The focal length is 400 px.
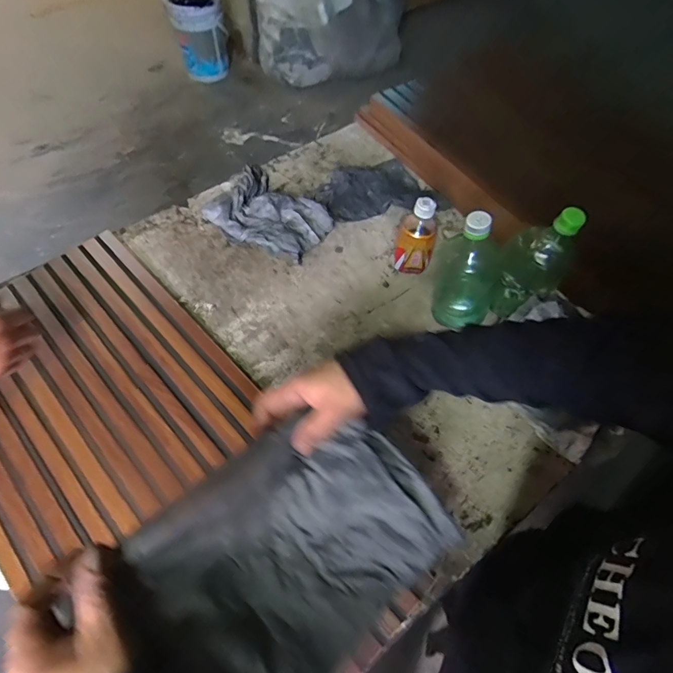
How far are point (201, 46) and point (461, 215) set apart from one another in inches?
85.69

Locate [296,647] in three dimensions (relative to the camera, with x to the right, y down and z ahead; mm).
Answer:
(-33, 252, 310)

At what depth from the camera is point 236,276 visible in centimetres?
69.6

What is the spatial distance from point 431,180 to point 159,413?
2.168 ft

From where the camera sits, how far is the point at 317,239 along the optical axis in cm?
73.4

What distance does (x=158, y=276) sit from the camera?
0.690 m

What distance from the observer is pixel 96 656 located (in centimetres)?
21.7

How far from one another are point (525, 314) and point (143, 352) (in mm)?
600

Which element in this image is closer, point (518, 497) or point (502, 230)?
point (518, 497)

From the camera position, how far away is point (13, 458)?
51.1 cm

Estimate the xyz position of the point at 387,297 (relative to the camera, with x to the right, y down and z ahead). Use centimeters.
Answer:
(8.6, -6.5, 68.7)

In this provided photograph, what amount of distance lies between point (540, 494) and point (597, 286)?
1.091 feet

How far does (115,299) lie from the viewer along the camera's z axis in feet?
2.122

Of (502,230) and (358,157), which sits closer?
(502,230)

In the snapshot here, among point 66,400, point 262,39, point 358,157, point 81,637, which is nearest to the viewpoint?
point 81,637

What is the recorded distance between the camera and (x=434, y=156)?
2.540 ft

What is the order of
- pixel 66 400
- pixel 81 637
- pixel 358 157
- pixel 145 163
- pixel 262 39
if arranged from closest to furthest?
pixel 81 637
pixel 66 400
pixel 358 157
pixel 145 163
pixel 262 39

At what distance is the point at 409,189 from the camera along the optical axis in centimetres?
80.9

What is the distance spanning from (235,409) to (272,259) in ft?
0.951

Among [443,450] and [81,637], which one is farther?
[443,450]

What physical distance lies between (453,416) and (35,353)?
62.9 cm

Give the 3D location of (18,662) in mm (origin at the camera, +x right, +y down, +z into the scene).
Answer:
(-181, 185, 212)

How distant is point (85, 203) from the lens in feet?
6.281
